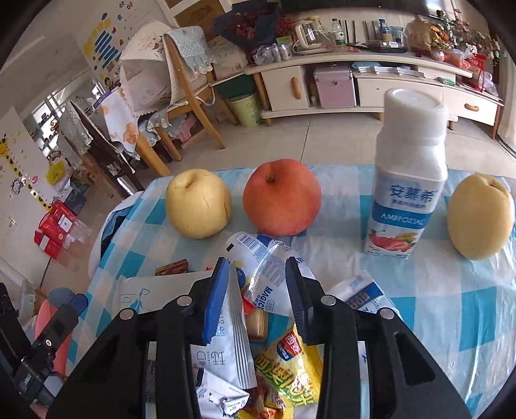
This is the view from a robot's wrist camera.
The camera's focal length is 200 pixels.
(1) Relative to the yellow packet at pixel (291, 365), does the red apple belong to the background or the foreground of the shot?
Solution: the background
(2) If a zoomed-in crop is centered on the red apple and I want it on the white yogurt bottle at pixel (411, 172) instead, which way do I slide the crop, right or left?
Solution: right
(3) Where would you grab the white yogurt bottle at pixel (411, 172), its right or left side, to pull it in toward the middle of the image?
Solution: left
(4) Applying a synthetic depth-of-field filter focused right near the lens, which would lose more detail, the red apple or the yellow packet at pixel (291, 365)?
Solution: the red apple
